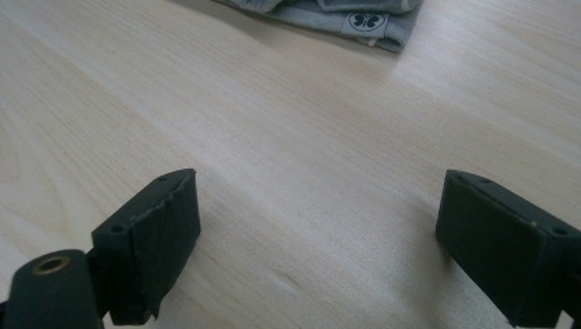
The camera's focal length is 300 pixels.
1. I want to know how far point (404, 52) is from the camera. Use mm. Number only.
145
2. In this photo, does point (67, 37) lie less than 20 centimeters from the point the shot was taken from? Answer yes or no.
yes
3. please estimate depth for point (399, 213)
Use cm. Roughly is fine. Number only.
11
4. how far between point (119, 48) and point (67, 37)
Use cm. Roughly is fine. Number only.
3
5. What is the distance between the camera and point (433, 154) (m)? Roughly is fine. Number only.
0.12
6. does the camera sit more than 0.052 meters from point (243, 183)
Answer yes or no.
yes
